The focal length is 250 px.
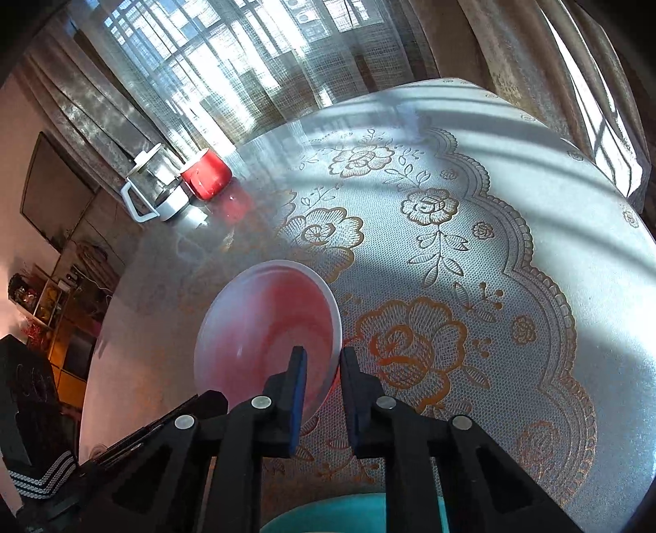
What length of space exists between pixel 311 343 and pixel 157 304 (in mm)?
295

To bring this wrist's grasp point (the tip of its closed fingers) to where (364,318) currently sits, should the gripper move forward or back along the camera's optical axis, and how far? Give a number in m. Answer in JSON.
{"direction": "forward", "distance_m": 0.058}

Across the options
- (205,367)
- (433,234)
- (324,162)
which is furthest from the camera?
(324,162)

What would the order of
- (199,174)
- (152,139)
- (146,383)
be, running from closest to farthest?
(146,383)
(199,174)
(152,139)

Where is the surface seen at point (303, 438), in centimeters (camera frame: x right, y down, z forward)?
(-1.3, 10.7, 15.4)

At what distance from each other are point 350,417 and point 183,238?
45.4 centimetres

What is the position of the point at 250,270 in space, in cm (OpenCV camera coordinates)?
(-5.1, -1.1, 17.5)

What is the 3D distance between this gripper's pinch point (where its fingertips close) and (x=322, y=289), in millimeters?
36

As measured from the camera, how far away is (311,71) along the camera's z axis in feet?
1.914

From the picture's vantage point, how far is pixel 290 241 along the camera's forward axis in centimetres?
27.2

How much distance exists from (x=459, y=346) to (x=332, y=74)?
874 millimetres

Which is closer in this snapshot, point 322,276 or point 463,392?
point 463,392

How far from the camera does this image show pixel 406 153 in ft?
0.917

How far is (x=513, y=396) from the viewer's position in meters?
0.112

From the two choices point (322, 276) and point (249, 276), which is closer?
point (249, 276)

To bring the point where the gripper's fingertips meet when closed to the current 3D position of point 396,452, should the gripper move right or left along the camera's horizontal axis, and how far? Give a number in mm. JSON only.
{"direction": "right", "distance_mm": 19}

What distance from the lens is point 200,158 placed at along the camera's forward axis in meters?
0.395

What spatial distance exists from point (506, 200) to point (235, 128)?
3.034 feet

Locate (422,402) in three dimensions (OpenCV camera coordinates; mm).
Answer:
(63, 73, 138)

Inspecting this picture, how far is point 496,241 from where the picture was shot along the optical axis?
0.559 feet

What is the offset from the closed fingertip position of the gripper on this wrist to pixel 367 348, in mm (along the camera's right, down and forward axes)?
(31, 8, 45)

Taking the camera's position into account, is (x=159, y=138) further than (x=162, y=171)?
Yes

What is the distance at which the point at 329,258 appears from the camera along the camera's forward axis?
235mm

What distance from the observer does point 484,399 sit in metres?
0.121

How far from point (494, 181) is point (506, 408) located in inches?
8.47

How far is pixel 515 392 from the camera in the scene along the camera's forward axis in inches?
4.44

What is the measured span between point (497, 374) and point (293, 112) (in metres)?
0.944
